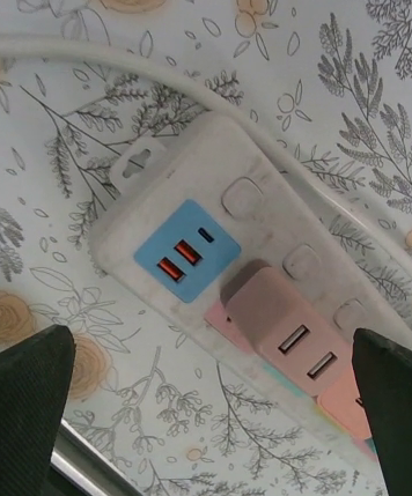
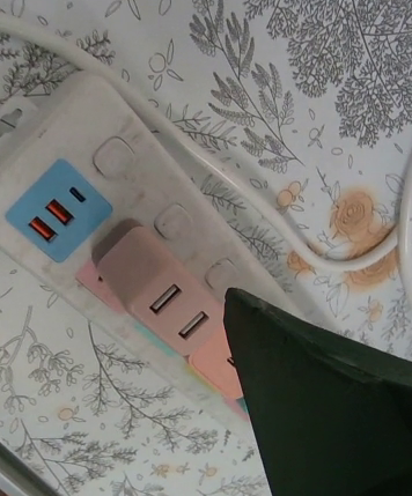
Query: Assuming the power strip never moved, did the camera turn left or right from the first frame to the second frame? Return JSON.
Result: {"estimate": "right"}
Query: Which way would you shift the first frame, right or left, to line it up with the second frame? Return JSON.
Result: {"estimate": "left"}
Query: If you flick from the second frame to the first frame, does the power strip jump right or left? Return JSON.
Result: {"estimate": "right"}
